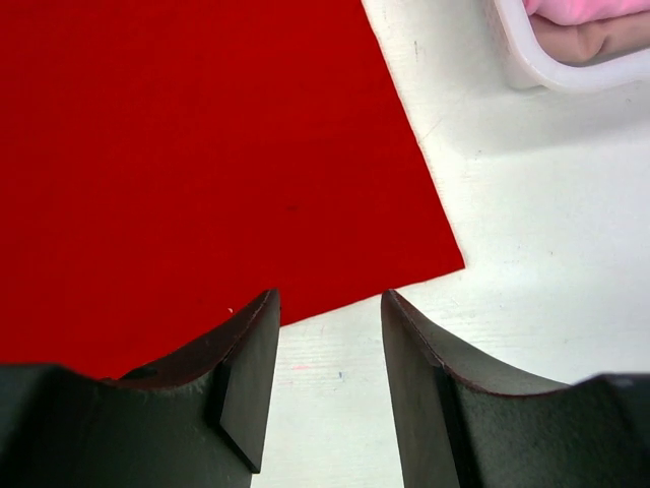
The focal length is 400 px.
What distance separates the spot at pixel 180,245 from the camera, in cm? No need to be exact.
Depth: 33 centimetres.
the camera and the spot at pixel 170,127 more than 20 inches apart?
nope
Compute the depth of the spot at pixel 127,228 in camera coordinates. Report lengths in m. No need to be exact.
0.33 metres.
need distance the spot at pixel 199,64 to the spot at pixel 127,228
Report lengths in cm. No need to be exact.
About 15 centimetres, straight-line.
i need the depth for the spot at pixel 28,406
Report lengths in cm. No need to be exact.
I'd say 3 centimetres.
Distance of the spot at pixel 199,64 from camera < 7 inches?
nope
